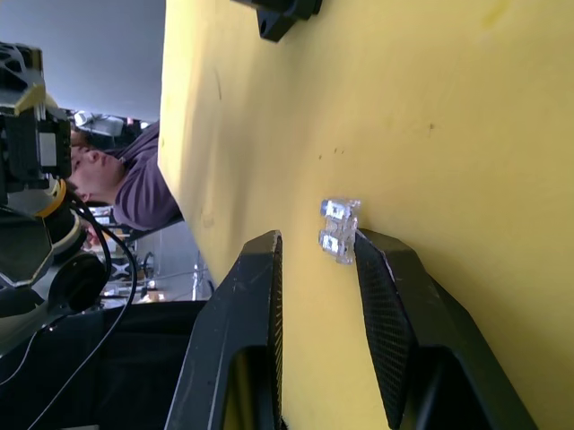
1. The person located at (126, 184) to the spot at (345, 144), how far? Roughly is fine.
1101 mm
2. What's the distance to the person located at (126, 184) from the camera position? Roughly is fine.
1077 mm
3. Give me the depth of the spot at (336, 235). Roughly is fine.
104 mm
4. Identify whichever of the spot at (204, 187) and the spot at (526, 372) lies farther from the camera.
the spot at (204, 187)
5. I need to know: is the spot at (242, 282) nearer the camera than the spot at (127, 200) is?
yep
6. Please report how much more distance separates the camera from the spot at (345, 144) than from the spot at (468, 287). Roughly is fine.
35 mm
